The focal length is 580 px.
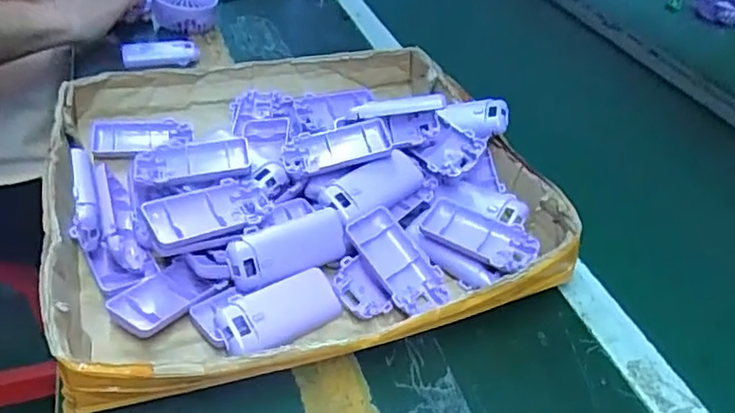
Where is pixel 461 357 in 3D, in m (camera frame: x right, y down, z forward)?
(0.071, 0.115, 0.440)

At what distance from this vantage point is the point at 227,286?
1.449ft

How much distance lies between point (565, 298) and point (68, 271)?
1.309ft

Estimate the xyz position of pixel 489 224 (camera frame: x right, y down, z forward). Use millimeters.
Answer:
(105, 15, 502)

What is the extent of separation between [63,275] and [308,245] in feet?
0.592

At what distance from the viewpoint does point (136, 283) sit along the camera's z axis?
1.433 ft

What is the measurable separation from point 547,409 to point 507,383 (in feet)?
0.107

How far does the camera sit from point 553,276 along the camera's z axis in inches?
18.65

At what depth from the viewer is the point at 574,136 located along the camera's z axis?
1976 millimetres

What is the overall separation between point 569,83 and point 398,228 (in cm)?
152.2

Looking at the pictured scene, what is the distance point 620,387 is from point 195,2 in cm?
72.3

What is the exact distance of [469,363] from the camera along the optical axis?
437mm

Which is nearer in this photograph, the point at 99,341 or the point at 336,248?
the point at 99,341

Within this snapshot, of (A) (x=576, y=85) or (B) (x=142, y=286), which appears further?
(A) (x=576, y=85)

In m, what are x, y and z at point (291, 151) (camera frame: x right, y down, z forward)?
(-0.068, -0.049, 0.520)

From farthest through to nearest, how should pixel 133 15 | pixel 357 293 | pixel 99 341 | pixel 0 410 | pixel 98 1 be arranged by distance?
pixel 0 410, pixel 133 15, pixel 98 1, pixel 357 293, pixel 99 341

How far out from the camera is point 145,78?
0.622m

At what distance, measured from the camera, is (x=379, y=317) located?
0.447 m

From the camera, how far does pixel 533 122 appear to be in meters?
2.074

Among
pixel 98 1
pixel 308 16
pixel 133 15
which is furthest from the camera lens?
pixel 308 16

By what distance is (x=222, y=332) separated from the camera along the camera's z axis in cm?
39.9

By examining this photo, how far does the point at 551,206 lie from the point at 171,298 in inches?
12.66

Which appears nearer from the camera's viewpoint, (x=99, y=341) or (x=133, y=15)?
(x=99, y=341)
